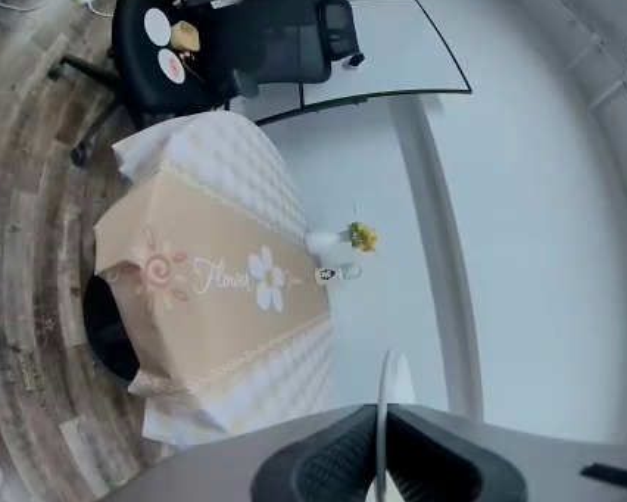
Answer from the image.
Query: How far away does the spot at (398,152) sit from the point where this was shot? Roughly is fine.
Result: 116 cm
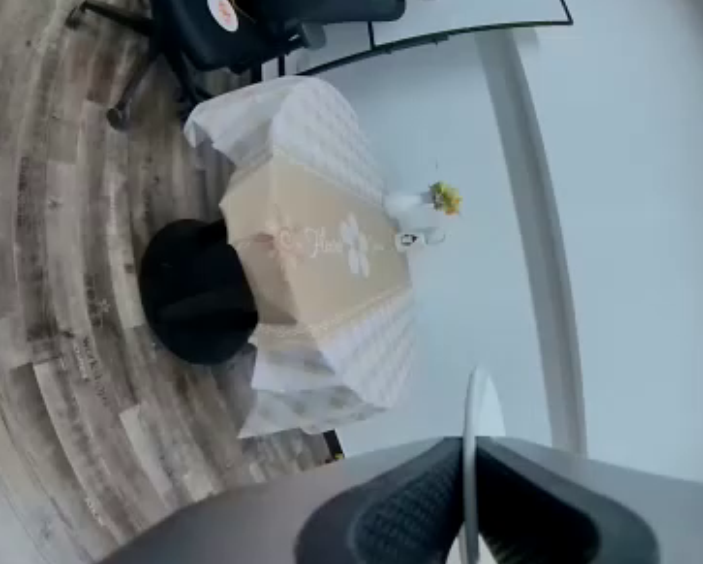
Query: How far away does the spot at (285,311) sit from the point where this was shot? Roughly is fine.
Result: 48 cm
